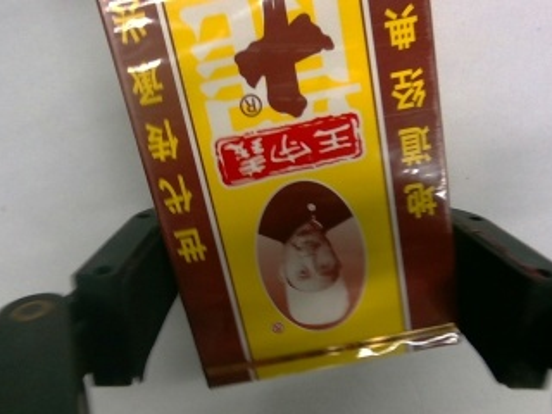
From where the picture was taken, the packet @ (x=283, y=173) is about 74 millimetres away.
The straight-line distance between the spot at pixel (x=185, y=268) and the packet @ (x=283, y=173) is 26 millimetres.
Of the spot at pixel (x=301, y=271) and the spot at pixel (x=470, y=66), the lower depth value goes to the spot at pixel (x=301, y=271).
